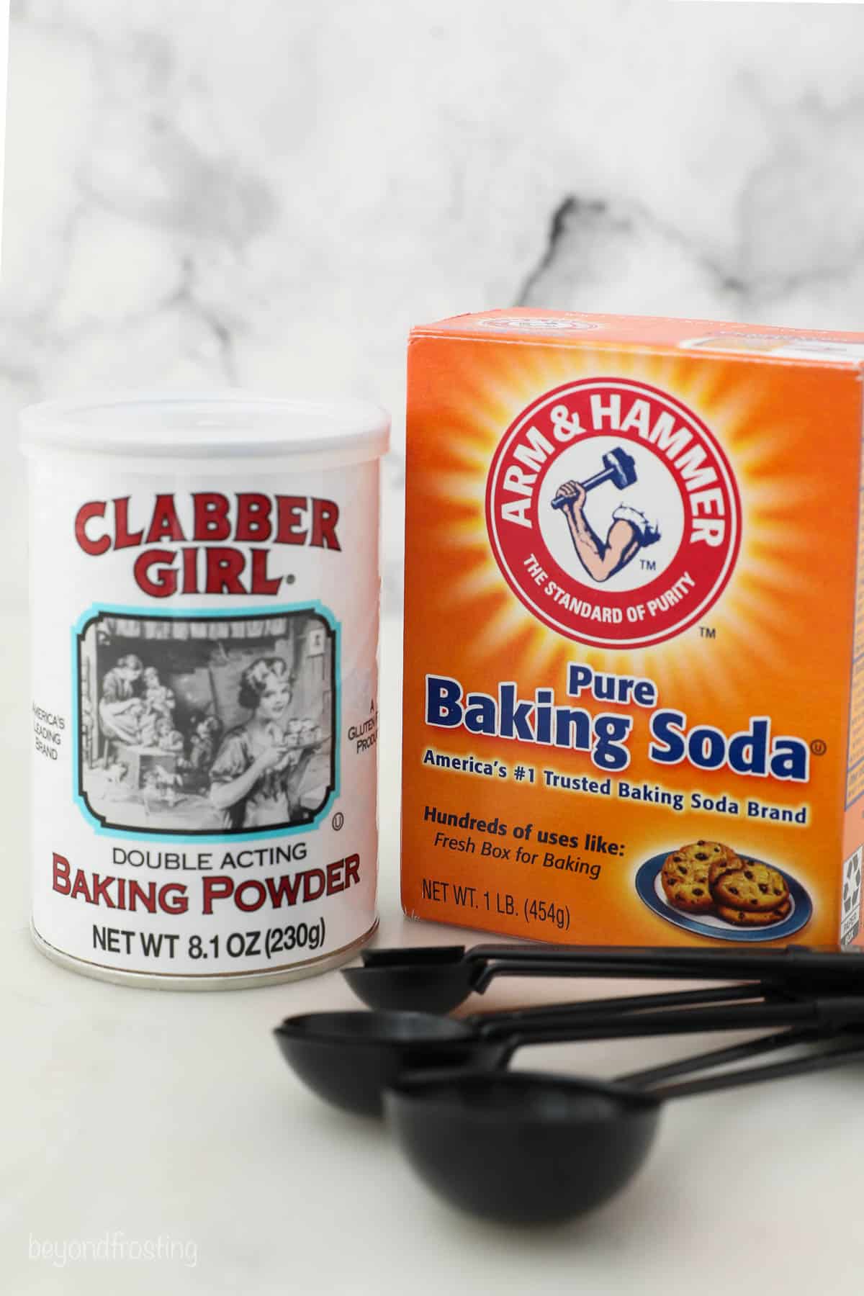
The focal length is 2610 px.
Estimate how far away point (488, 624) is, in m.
0.51
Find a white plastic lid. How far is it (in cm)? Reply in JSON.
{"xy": [207, 427], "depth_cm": 50.5}
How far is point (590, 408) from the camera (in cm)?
49.3
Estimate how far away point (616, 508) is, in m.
0.49
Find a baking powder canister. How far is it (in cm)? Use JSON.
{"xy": [205, 683], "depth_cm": 47.3}
